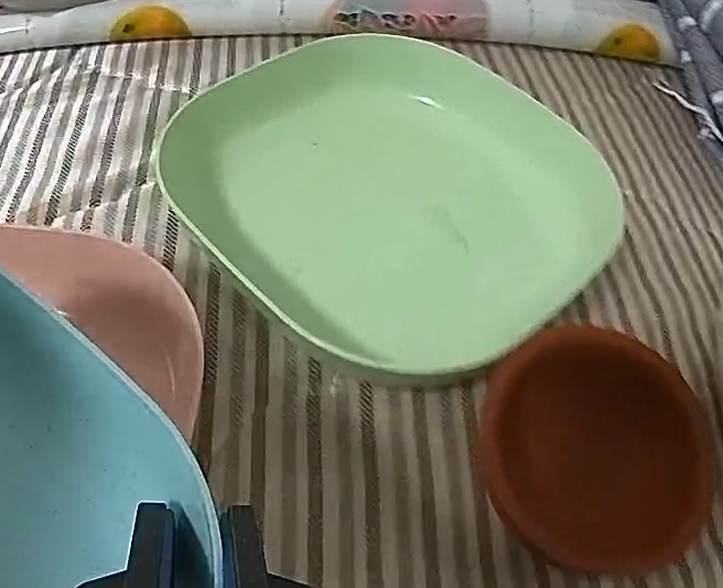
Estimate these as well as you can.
Point (504, 297) or point (412, 50): which one is nearer the camera?
Point (504, 297)
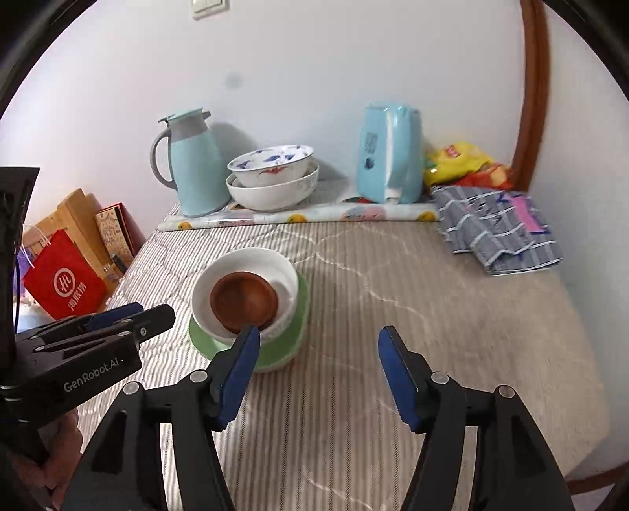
Point (209, 294) or point (299, 181): which one is nearer the camera?
Point (209, 294)
